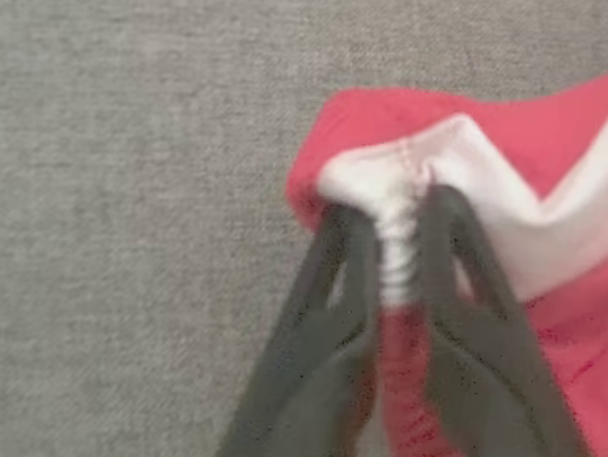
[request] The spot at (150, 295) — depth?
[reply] Somewhere near 5.5 in.
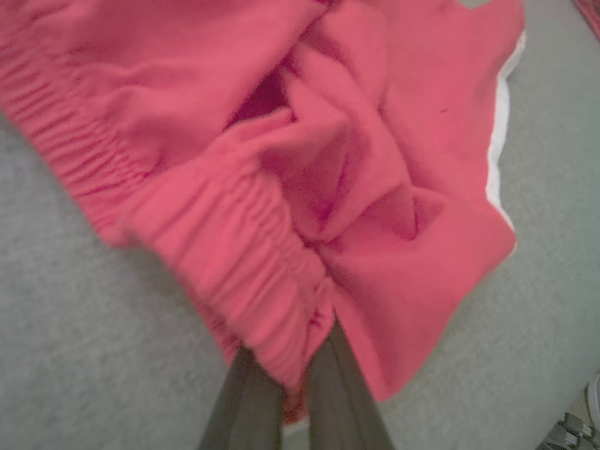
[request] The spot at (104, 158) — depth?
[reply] Somewhere near 3.3 in.
